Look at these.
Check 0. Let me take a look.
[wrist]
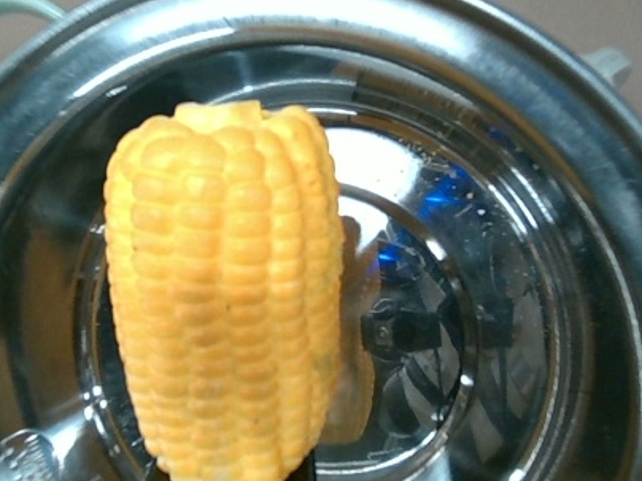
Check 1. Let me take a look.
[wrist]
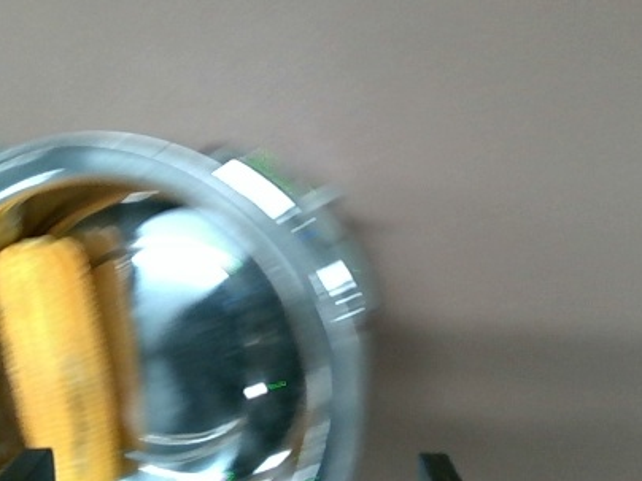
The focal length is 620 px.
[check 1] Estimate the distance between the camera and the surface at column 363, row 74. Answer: 0.383 metres
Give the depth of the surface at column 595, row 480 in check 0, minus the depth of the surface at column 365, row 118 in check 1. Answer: -0.198 metres
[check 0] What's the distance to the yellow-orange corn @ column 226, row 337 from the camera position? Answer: 0.116 metres
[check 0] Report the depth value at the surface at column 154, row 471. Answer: 0.131 metres
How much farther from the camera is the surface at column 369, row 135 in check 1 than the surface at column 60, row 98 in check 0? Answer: 0.210 metres
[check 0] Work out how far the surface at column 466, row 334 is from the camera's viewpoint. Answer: 0.248 metres
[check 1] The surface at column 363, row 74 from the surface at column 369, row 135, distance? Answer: 0.038 metres
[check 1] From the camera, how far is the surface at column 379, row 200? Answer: 0.386 metres
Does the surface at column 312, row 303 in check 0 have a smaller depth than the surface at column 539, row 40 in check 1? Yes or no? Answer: Yes
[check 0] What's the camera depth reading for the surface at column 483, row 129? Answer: 0.187 metres
